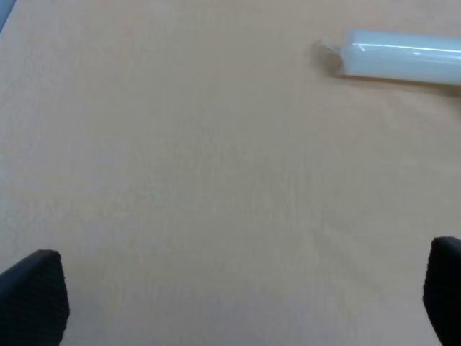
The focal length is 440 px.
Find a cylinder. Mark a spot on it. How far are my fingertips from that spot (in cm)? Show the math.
Where the fingertips would meet: at (246, 276), depth: about 12.0 cm
Cylinder: at (403, 57), depth: about 45.1 cm
Forward = object depth - fingertip depth = 45.1 - 12.0 = 33.1 cm
Right of the fingertips: about 17.0 cm
Down from the fingertips: about -14.7 cm
Distance = sqrt(forward^2 + right^2 + down^2) = sqrt(33.1^2 + 17.0^2 + (-14.7)^2) = 40.0 cm
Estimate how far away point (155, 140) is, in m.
0.424
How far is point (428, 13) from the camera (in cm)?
55.7
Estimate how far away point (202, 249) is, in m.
0.368
